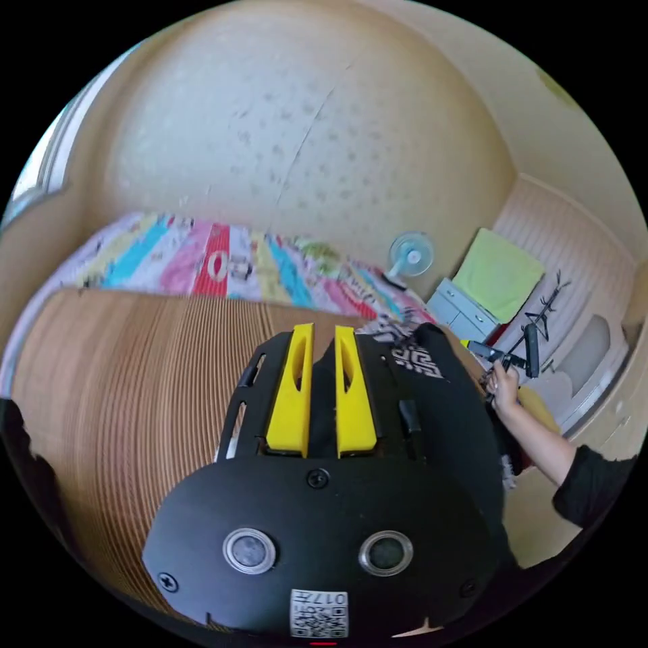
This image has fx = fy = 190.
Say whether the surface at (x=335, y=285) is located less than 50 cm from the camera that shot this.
nope
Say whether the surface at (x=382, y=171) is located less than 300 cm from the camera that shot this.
yep
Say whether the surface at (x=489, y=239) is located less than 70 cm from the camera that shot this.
nope
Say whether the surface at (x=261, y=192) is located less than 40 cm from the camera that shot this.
nope
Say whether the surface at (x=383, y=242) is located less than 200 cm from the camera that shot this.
yep
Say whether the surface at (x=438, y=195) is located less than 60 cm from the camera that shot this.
nope
